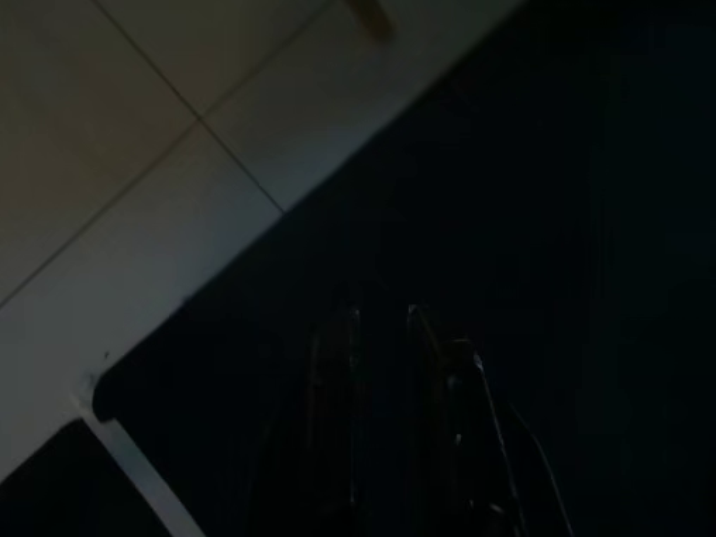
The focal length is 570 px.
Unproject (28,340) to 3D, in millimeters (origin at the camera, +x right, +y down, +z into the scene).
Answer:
(-480, 105, 807)

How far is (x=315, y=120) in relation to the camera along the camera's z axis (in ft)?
2.69

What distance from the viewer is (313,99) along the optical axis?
827 mm

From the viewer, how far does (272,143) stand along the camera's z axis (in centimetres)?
82.1

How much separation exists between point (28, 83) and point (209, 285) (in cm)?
44.3

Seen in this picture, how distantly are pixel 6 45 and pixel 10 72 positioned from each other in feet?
0.16

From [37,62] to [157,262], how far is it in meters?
0.39

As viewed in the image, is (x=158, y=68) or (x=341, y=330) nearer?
(x=341, y=330)

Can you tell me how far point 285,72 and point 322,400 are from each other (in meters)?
0.82

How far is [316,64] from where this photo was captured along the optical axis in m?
0.83

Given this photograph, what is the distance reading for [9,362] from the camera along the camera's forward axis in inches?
31.69

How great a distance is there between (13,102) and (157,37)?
0.817 feet

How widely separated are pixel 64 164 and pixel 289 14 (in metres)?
0.41

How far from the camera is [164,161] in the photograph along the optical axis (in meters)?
0.83

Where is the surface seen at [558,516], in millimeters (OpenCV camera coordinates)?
(25, 31, 69)

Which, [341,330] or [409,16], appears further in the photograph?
[409,16]

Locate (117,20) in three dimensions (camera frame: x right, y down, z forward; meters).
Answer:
(-0.373, -0.385, 0.868)

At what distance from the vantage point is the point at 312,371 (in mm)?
84

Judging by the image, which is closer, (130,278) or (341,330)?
(341,330)

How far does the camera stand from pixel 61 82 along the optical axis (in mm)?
863

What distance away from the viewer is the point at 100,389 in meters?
0.78
